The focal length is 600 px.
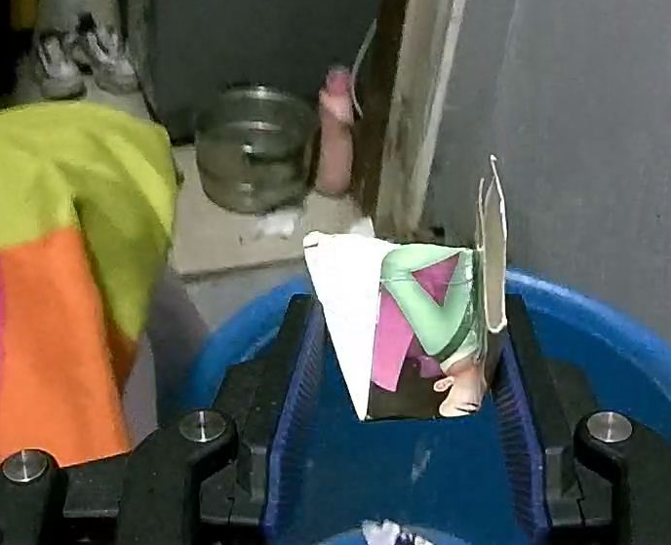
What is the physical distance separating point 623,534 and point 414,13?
32.71 inches

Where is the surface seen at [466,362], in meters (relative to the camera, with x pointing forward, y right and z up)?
(0.117, 0.026, -0.018)

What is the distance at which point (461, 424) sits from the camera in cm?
42.0

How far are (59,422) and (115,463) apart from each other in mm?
56

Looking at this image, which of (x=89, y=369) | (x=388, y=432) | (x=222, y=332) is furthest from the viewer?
(x=388, y=432)

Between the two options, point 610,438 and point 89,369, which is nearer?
point 610,438

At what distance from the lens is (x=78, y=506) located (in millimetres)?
75

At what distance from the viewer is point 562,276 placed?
2.636ft

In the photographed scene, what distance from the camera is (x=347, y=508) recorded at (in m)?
0.463

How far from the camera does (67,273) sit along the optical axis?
15.2 cm

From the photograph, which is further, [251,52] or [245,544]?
[251,52]

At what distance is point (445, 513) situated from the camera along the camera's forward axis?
0.471 m

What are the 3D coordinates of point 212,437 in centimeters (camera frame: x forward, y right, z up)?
(8.3, -1.8, -2.4)

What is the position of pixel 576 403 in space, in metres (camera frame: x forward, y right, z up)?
(0.087, 0.037, -0.022)

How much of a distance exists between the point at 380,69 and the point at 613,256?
463mm

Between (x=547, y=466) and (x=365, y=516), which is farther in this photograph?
(x=365, y=516)

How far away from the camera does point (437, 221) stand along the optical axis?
3.377 feet

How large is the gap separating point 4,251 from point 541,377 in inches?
5.83

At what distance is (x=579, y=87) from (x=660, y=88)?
0.138 metres

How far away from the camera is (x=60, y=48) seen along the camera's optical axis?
1311 millimetres

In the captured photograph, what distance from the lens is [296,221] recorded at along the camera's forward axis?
104.9 cm

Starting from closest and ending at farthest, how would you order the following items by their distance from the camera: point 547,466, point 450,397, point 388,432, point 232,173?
point 547,466, point 450,397, point 388,432, point 232,173

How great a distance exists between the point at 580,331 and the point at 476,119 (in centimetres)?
62.9
